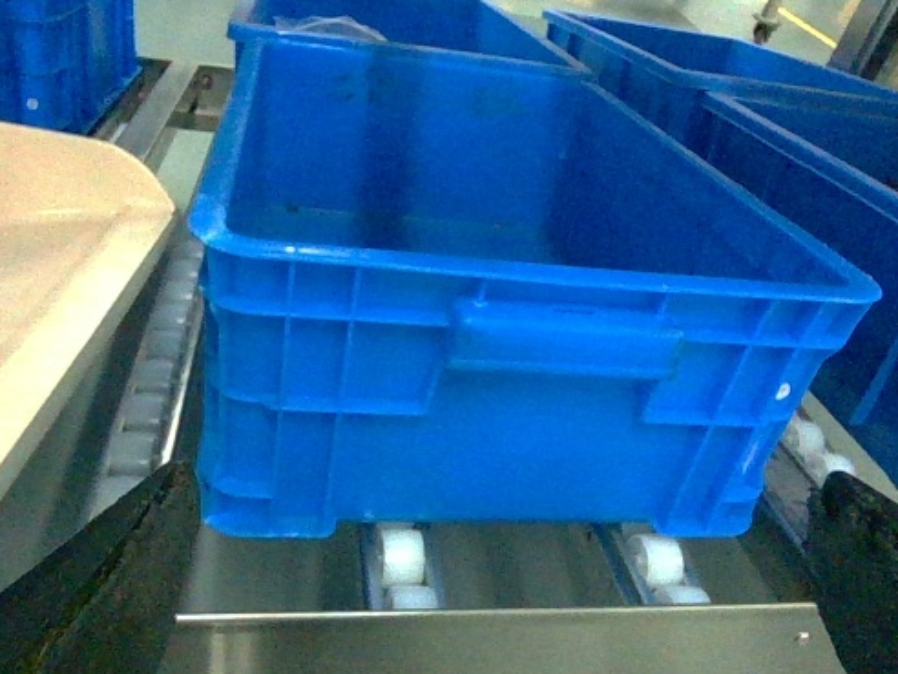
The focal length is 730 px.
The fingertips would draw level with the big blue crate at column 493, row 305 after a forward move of 19.8cm.
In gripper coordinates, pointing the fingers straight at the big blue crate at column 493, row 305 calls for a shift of 2.3cm to the right and 9.1cm down.
